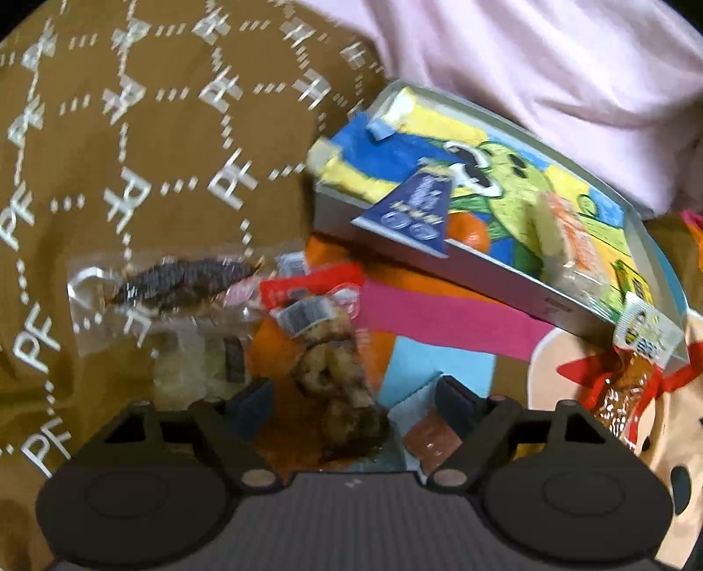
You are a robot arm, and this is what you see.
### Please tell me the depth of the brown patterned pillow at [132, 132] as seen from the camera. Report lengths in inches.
5.8 inches

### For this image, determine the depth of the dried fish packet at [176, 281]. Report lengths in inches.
6.1 inches

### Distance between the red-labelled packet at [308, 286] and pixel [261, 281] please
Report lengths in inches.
1.0 inches

